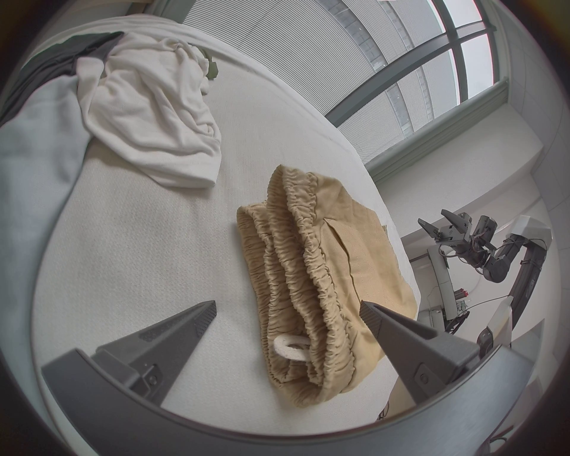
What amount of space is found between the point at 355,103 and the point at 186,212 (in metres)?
1.48

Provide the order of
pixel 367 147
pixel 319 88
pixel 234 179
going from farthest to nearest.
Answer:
pixel 367 147
pixel 319 88
pixel 234 179

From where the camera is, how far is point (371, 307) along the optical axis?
3.03 inches

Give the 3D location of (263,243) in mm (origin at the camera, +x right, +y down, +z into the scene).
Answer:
(-14, 10, 105)

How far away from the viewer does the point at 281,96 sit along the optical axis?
388 mm

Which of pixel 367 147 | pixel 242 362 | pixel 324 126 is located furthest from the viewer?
pixel 367 147

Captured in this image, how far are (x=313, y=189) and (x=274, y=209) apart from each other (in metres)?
0.03

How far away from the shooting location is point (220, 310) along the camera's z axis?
8.3 cm

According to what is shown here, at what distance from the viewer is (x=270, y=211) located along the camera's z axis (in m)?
0.10

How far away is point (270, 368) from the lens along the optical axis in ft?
0.26

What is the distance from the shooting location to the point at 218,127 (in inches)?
5.88

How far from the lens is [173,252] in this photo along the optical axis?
7.9 centimetres

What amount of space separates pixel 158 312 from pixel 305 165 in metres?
0.27

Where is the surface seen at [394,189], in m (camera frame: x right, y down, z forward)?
(1.366, -0.483, 1.617)

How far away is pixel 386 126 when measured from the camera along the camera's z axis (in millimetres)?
1153

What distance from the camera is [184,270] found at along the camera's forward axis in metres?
0.08

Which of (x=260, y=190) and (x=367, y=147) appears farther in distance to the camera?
(x=367, y=147)

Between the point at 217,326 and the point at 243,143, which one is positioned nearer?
the point at 217,326

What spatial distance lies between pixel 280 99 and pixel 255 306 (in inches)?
19.54

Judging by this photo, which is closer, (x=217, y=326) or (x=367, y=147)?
(x=217, y=326)

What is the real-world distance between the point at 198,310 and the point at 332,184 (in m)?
0.14

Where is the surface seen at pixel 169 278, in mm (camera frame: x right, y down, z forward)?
(-65, 28, 72)

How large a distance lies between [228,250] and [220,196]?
1.80 inches
